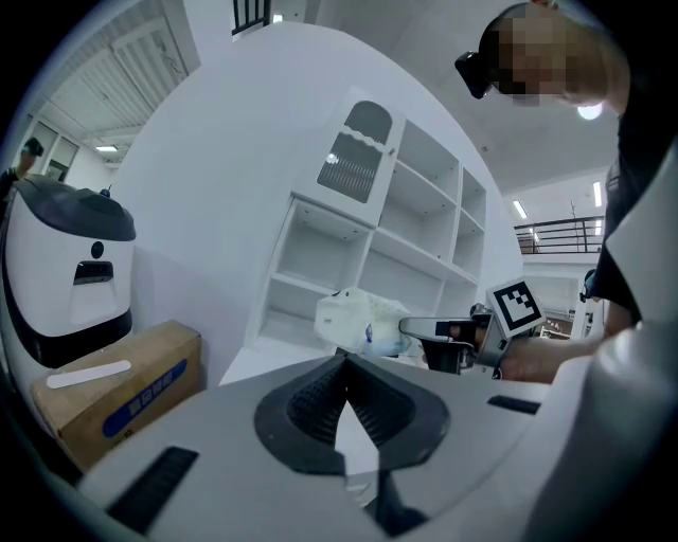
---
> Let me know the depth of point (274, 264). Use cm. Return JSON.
{"result_cm": 45.4}
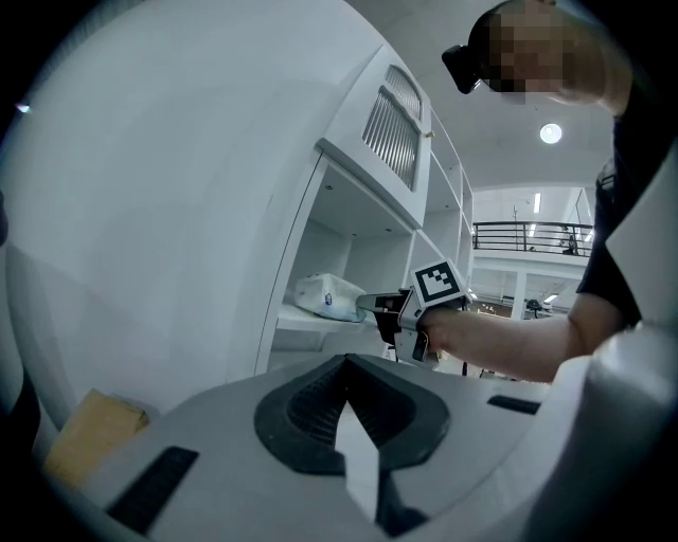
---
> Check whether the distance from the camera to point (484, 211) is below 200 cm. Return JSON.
{"result": false}
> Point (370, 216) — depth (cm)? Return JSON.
{"result_cm": 34.1}
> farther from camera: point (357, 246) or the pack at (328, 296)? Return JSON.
{"result": "point (357, 246)"}
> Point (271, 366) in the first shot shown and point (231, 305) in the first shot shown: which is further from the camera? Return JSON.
{"result": "point (231, 305) in the first shot shown"}
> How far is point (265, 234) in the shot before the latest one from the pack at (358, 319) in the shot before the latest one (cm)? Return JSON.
{"result_cm": 62.0}
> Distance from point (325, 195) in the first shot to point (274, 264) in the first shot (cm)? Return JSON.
{"result_cm": 26.3}
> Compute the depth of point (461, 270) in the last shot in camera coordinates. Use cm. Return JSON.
{"result_cm": 79.8}
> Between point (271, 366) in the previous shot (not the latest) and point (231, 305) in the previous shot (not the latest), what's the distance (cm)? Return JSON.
{"result_cm": 39.0}
